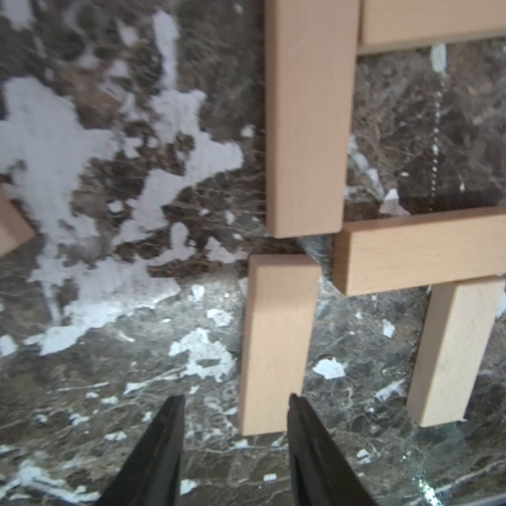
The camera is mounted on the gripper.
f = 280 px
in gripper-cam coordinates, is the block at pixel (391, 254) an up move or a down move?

That's a move up.

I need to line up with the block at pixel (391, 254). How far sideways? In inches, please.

2.7 in right.

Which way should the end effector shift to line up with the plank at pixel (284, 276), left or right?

Right, that's it.

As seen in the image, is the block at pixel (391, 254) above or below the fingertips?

In the image, the block at pixel (391, 254) is above the fingertips.

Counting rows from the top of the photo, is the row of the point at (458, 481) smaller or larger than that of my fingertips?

The row number is larger for the point at (458, 481).

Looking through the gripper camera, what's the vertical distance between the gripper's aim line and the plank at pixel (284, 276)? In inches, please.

Shift 1.0 in up to line up.

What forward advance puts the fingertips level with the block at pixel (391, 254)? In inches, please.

That'd be 2.0 in.

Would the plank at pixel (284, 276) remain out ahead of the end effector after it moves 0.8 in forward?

yes

